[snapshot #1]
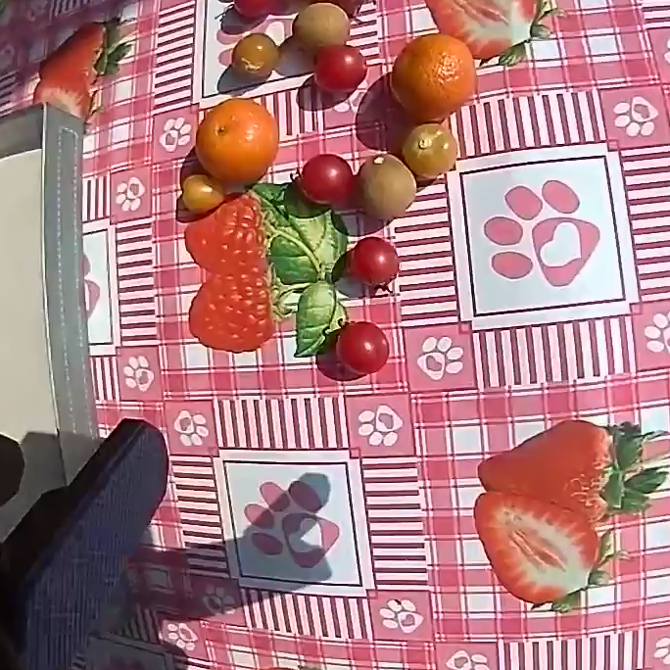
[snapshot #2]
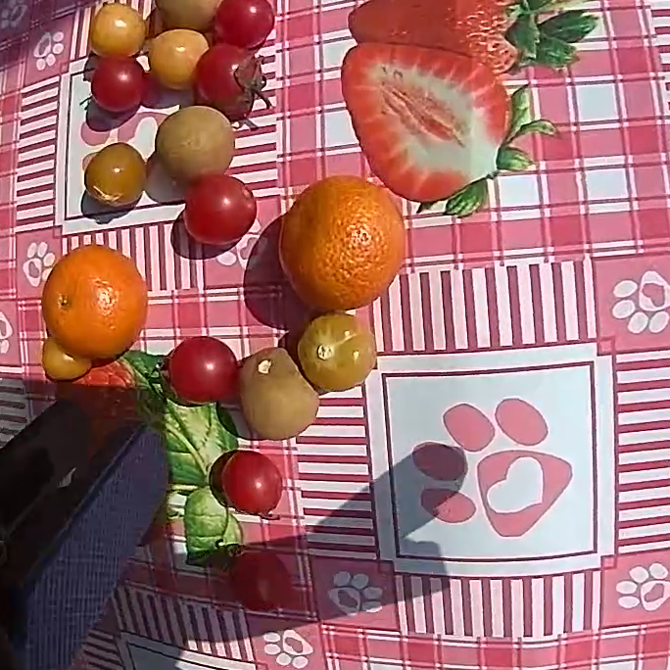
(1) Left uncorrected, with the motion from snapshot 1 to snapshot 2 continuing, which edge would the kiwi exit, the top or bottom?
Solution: Bottom.
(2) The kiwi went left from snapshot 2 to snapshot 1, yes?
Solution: No.
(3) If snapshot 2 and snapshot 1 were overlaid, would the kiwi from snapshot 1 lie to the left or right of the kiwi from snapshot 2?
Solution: Right.
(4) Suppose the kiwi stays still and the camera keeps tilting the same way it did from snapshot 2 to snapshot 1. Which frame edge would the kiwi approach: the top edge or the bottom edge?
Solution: The top edge.
